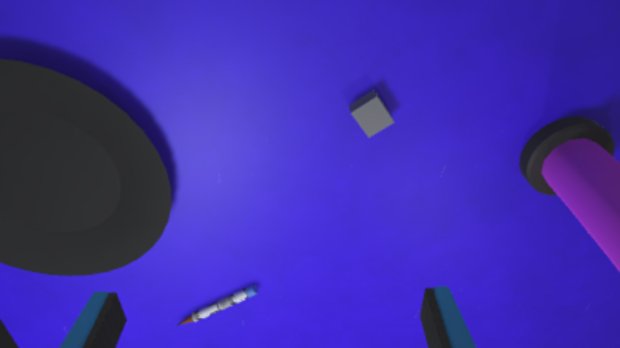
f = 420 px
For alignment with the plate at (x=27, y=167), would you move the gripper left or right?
left
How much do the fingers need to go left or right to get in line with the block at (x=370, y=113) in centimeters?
right by 7.1 centimetres
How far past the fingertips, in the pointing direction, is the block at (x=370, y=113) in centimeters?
29.7 centimetres
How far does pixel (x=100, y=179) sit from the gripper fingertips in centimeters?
40.6 centimetres
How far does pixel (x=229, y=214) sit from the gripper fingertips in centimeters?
39.4 centimetres
